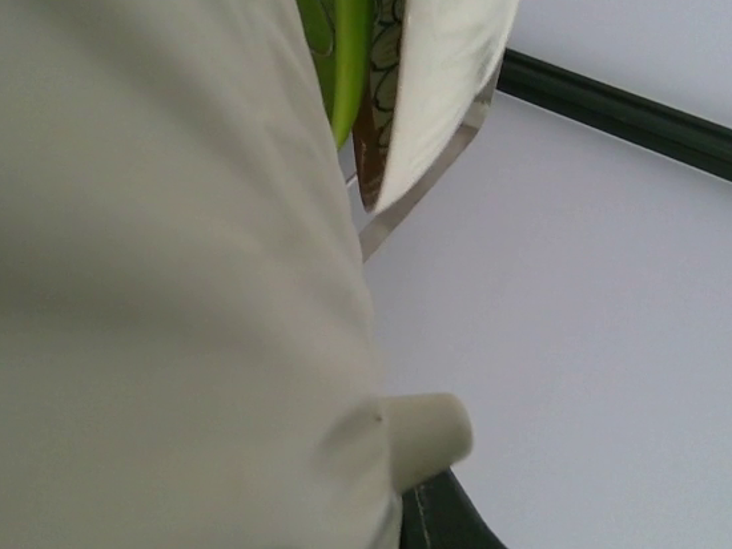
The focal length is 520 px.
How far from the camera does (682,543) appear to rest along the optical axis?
0.996 ft

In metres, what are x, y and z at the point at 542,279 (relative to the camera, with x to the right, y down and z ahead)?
(0.136, 0.004, 0.398)

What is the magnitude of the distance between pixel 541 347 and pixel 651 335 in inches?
3.24

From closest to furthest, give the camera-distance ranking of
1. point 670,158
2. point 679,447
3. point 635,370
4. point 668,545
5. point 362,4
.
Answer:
point 362,4, point 668,545, point 679,447, point 635,370, point 670,158

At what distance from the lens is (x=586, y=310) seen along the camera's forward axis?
38.4 centimetres

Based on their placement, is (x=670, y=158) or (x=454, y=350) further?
(x=670, y=158)

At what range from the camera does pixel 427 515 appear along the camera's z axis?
0.061 metres

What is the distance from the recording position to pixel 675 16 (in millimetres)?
405

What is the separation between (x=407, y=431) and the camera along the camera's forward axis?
0.269 feet

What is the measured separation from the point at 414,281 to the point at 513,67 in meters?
0.250

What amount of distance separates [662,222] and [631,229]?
0.093ft

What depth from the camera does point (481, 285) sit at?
39.7 centimetres

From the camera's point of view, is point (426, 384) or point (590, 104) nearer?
point (426, 384)

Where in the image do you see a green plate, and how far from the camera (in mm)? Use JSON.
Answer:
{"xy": [350, 41], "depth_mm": 125}

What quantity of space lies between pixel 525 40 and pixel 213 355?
0.516m

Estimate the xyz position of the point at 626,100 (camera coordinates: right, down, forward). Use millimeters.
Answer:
(235, -158, 463)

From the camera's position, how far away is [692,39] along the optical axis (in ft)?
1.345

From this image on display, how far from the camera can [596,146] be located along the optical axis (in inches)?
18.58
